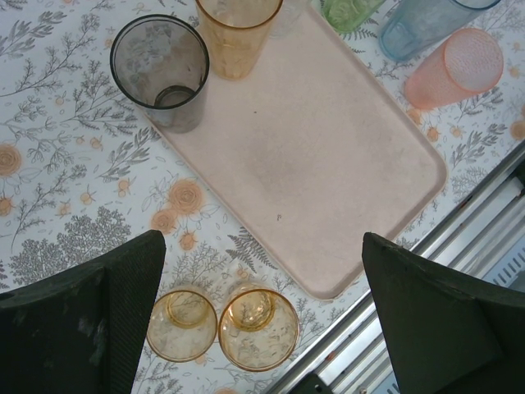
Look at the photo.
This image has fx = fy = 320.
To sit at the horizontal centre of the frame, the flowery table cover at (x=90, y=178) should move right.
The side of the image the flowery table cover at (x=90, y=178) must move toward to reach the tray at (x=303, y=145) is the right.
